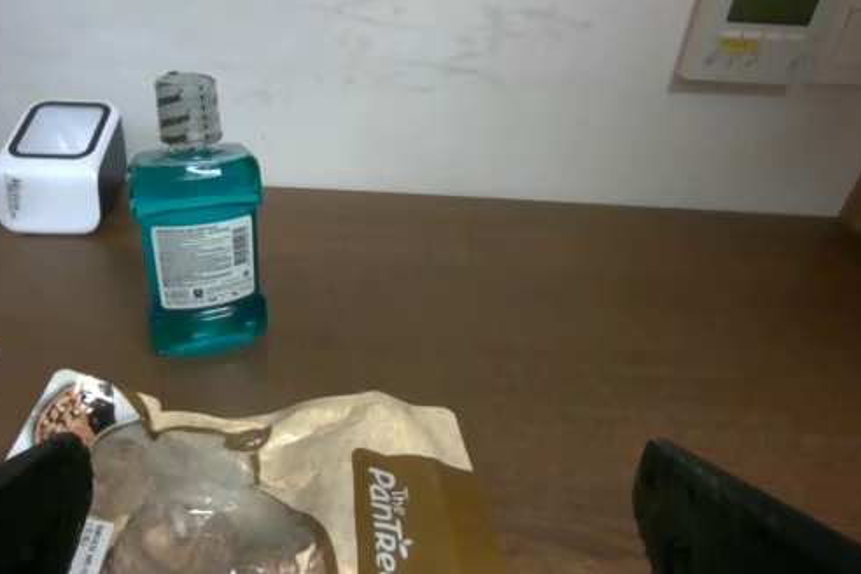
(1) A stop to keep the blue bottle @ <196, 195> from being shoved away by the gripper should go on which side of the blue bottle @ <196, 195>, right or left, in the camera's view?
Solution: Left
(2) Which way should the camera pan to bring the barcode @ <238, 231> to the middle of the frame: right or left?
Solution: Left
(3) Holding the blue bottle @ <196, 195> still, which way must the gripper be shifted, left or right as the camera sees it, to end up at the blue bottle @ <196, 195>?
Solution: Left
